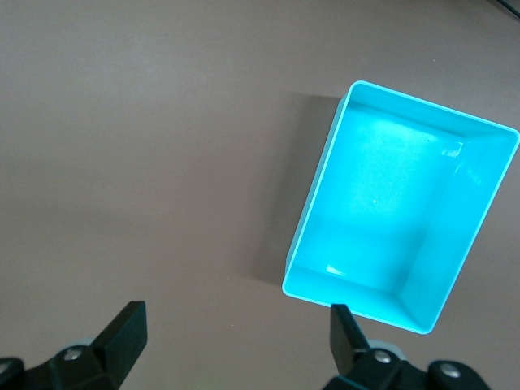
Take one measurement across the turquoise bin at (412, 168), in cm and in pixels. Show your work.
Actual size ≈ 31.7 cm
Opposite edges: (363, 315), (435, 104)
Size in pixels = √((435 − 363)² + (315 − 104)²) = 223 px
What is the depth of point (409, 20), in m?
0.484
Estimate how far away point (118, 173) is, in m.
0.544
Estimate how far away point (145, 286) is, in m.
0.582
